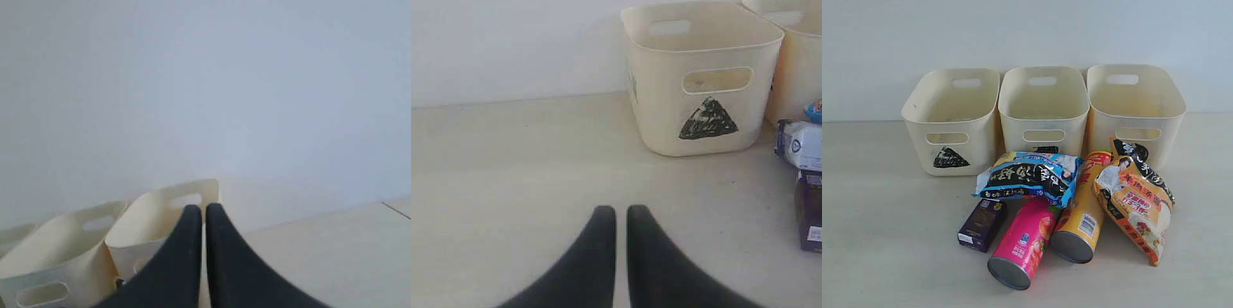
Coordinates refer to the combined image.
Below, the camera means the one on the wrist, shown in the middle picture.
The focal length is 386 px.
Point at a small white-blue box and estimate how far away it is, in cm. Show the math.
Position in the image: (812, 145)
Opposite edges: (809, 169), (814, 123)
Span in the image = √((814 - 809)² + (169 - 123)²) = 46 px
Actual span ≈ 4.6 cm
Distance = focal length · actual span / span in the image = 386 · 4.6 / 46 = 38.6 cm
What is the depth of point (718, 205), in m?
0.412
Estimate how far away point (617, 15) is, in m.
0.619
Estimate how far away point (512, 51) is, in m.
0.632
